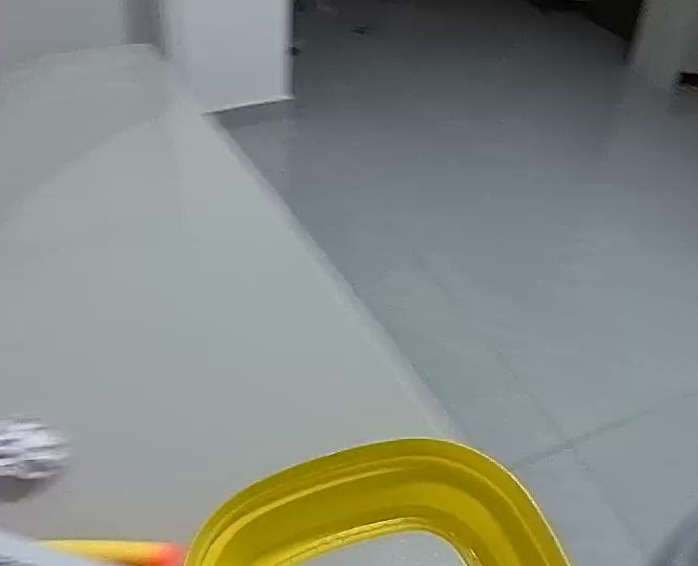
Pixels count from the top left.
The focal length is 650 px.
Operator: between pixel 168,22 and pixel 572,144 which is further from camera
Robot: pixel 572,144
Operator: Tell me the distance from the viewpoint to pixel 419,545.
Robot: 0.9 feet
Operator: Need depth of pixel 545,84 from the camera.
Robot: 9.7 feet
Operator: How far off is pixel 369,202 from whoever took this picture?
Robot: 6.4 feet
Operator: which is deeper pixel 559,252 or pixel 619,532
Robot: pixel 559,252
